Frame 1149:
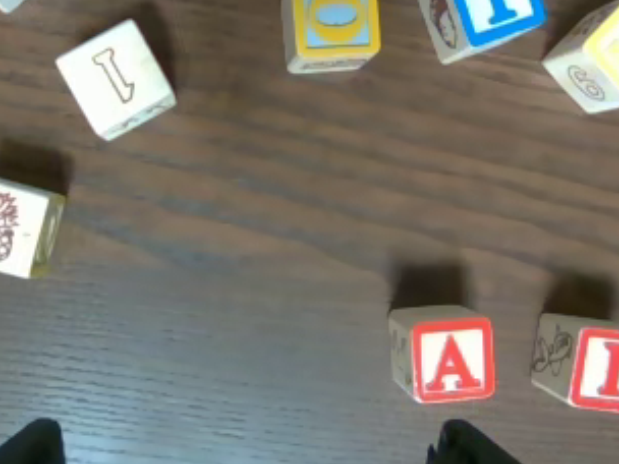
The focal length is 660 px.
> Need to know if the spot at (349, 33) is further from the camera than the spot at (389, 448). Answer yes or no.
No
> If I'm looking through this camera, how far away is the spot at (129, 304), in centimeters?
About 25.3 cm
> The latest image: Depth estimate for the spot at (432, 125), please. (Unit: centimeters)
About 26.9 cm
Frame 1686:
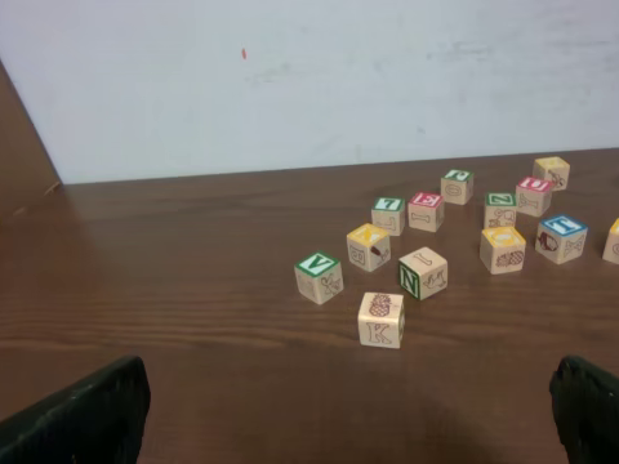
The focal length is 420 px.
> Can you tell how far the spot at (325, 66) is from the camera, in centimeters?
About 55.8 cm
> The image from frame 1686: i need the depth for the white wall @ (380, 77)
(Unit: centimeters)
About 55.3 cm
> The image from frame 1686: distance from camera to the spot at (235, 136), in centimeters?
About 63.3 cm
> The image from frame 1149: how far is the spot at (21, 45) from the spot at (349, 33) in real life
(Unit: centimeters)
About 12.4 cm
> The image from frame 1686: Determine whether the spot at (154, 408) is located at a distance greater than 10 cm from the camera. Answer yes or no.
Yes
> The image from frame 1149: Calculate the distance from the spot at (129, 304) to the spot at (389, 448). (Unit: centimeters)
About 12.0 cm
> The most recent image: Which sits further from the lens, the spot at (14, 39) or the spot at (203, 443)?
The spot at (14, 39)
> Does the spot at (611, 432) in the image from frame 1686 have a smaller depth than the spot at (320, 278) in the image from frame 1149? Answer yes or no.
Yes
